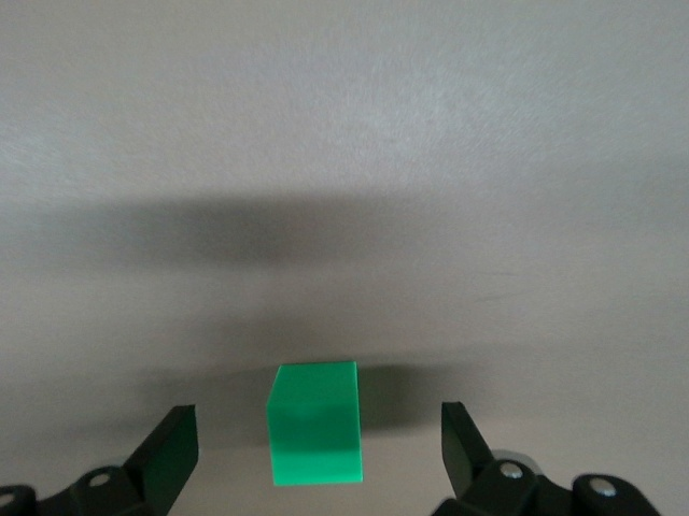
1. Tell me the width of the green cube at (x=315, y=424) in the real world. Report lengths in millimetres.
I'd estimate 33 mm.
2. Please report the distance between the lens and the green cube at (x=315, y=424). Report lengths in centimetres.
Around 14.8 cm.
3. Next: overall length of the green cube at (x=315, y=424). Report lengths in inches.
Somewhere around 1.8 in.
